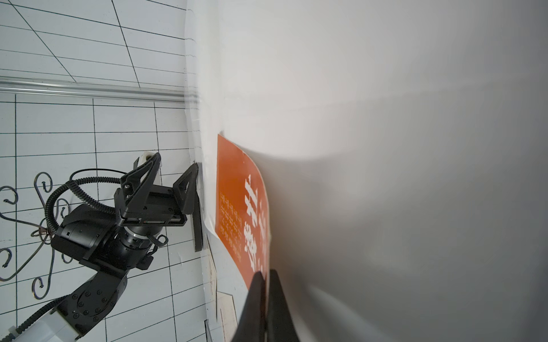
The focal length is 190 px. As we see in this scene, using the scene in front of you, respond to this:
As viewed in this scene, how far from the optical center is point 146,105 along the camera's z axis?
662 millimetres

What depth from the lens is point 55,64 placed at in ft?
1.601

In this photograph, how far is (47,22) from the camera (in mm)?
383

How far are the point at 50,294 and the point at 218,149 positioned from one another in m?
0.699

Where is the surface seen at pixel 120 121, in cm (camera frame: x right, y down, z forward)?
(-47.3, -15.0, 62.6)

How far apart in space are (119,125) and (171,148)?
6.48 inches

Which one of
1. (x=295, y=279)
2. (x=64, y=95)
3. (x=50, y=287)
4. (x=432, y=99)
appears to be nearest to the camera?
(x=432, y=99)

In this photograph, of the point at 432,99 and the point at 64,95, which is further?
the point at 64,95

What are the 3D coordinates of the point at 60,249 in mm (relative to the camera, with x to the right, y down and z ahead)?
(-313, 111, 291)

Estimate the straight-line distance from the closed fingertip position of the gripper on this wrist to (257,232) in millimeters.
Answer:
24

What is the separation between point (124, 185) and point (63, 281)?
0.491 metres

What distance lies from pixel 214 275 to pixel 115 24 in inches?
20.86

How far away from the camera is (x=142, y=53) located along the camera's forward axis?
19.31 inches

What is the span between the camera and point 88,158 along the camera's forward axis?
0.581 meters

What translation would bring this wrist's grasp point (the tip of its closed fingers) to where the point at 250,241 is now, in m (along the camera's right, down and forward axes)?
(-0.011, -0.008, 0.028)

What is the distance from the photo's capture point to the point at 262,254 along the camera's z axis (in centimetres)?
10.1

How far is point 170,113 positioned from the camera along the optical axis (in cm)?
68.8

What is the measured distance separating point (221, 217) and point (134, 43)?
0.507 metres

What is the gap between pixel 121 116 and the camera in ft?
2.063

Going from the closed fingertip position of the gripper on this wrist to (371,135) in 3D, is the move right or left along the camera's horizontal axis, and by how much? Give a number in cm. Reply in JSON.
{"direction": "right", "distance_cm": 2.7}

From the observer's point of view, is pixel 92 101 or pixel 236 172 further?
pixel 92 101

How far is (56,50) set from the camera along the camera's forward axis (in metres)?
0.450

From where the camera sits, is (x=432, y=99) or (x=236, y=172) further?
(x=236, y=172)

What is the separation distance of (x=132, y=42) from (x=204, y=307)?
734 mm

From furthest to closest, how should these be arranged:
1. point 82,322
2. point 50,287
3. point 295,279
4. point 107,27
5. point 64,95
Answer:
point 64,95 → point 50,287 → point 107,27 → point 82,322 → point 295,279

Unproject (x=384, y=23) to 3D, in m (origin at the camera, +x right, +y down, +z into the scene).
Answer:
(0.027, -0.031, 0.043)

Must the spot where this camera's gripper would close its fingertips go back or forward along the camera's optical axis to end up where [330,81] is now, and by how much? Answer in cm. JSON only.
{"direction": "back", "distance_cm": 3.9}
